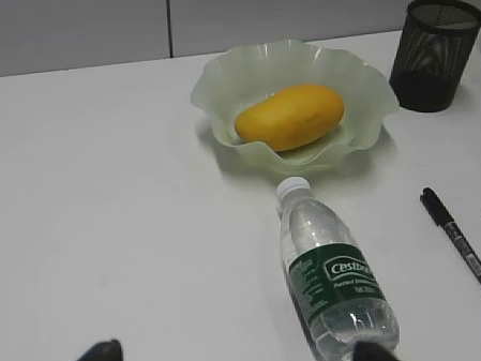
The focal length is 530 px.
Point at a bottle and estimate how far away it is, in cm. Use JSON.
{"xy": [345, 310], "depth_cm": 36.8}
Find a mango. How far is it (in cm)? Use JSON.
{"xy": [292, 118], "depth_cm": 53.1}
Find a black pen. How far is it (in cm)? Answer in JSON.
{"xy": [431, 200], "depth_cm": 50.5}
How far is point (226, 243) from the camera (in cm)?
47.4
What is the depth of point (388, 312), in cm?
37.4
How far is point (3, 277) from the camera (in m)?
0.445
